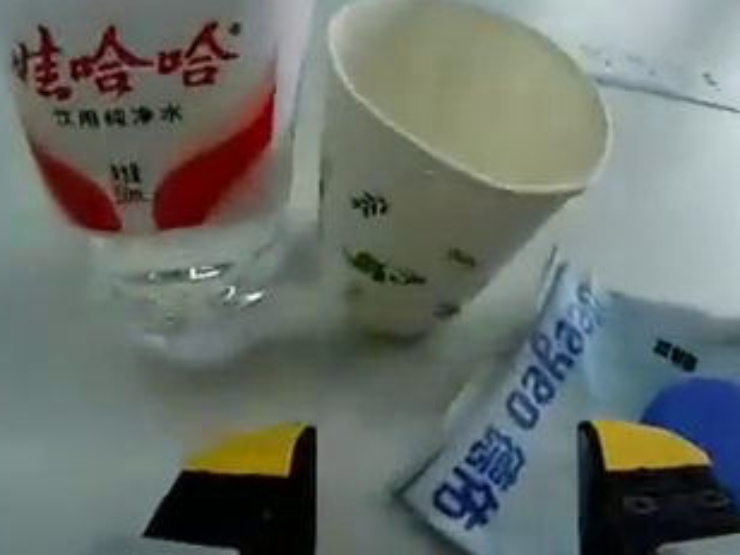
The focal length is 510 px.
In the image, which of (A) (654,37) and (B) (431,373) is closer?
(B) (431,373)

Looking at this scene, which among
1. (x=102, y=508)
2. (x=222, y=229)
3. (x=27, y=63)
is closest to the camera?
(x=27, y=63)

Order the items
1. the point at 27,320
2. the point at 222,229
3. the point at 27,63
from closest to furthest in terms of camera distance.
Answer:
the point at 27,63 → the point at 222,229 → the point at 27,320

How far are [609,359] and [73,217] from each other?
0.484ft

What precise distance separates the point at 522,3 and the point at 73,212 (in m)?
0.35

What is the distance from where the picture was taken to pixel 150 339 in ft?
0.46

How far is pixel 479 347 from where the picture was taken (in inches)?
6.28

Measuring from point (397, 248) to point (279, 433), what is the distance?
4.9 cm

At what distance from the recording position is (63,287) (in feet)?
0.47

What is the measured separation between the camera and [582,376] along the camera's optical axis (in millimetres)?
140

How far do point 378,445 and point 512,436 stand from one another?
1.45 inches

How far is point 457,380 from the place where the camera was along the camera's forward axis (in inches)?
5.99

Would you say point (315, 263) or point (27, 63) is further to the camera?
point (315, 263)

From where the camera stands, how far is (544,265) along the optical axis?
7.20 inches

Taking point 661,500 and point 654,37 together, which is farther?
point 654,37

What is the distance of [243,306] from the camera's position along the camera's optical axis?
15.3 centimetres

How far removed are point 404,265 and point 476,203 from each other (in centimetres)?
3.0

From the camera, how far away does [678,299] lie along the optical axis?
18.5cm

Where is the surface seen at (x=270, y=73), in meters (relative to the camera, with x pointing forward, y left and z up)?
(0.071, 0.016, 0.030)

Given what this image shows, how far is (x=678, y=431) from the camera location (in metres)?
0.12

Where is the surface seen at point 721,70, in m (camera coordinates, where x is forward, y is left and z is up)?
(0.347, -0.313, 0.178)

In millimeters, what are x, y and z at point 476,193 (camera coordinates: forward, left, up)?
(89, -19, 15)
